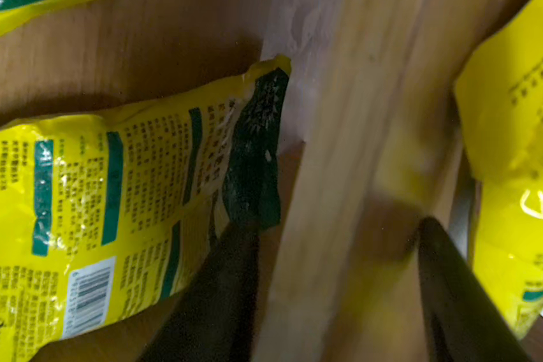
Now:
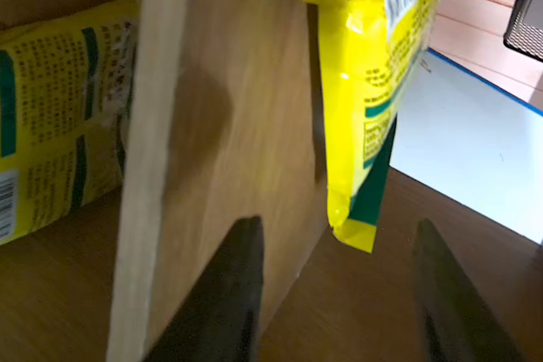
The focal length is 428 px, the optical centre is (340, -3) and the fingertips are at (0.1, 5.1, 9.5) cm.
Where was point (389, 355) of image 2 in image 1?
out of view
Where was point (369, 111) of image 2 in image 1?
[528, 294]
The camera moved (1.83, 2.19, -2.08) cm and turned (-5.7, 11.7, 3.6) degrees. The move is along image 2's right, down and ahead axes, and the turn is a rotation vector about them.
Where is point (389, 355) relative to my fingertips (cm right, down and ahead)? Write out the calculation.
Same point in image 1: out of view, so can't triangulate
Depth by eye ≈ 22.0 cm
Right of the camera ≈ 2.5 cm
Down from the camera ≈ 17.2 cm
Offset = (right, down, depth) - fingertips = (2.5, 17.2, 22.0) - (0.1, 5.1, 9.5) = (2.4, 12.1, 12.5) cm
Would the fingertips close on that exact spot? no
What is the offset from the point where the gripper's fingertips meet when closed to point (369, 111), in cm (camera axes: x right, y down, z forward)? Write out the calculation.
Same point in image 1: (528, 294)
Lens distortion: small
With the camera's turn undone = (528, 294) rotated by (5.7, -11.7, -3.6) degrees = (438, 210)
Disparity in y = 210 - 111 = 99 px
Pixels from centre = 210 - (-3) = 213 px
Depth = (focal length · move down - pixels from centre · move ahead) / disparity = (428 · 2.19 - 213 · (-2.08)) / 99 = (937.32 - (-443.04)) / 99 = 1380.36 / 99 = 13.9 cm
Right of the camera ≈ 0.9 cm
Down from the camera ≈ 3.5 cm
Offset = (right, down, depth) - fingertips = (0.9, 3.5, 13.9) - (0.1, 5.1, 9.5) = (0.8, -1.6, 4.4) cm
Would the fingertips close on that exact spot? no
